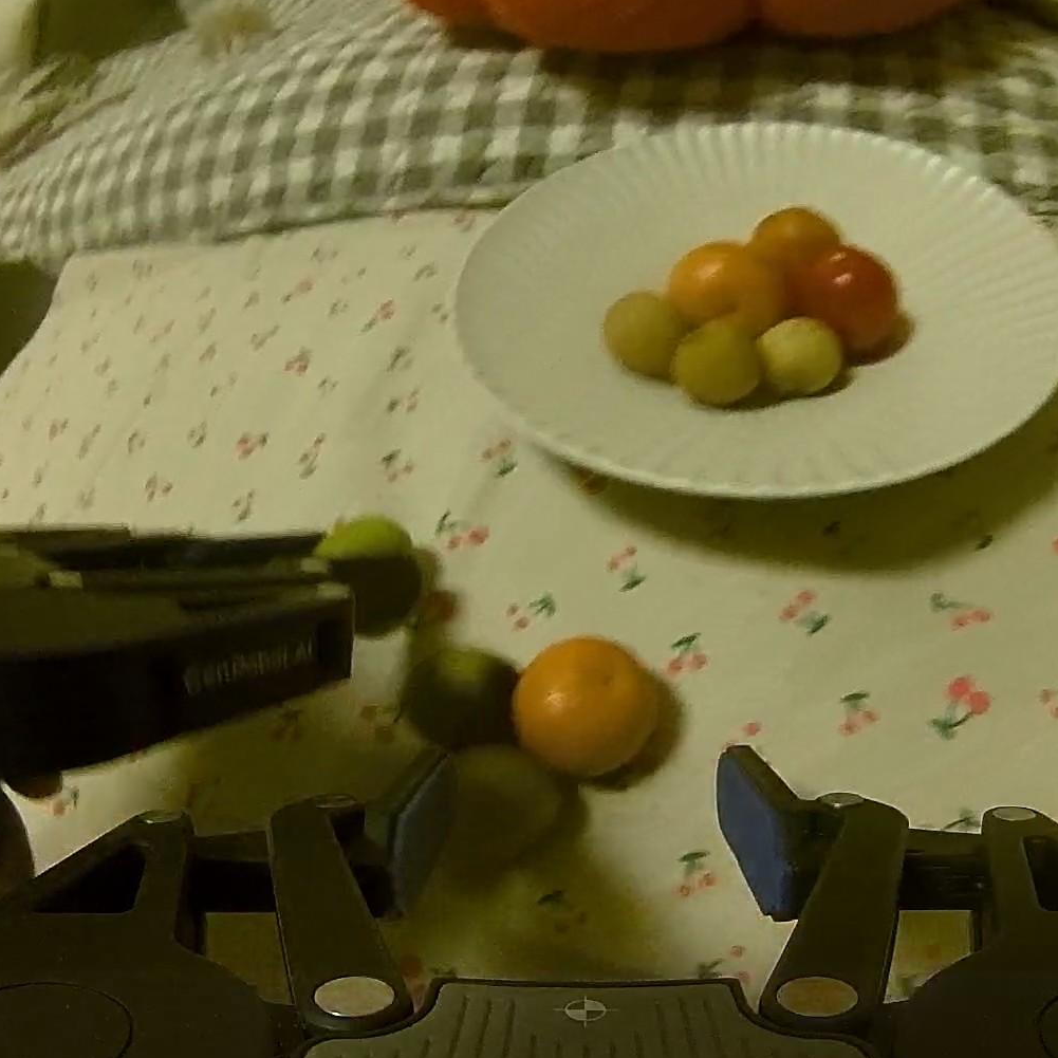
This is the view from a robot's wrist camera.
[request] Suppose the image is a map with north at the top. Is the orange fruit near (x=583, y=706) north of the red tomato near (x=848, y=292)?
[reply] No
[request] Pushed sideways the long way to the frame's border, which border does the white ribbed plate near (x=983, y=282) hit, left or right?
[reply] Left
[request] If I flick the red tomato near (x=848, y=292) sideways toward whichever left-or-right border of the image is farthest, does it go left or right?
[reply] Left
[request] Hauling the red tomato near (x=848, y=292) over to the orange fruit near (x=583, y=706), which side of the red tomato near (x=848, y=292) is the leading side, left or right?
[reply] Left
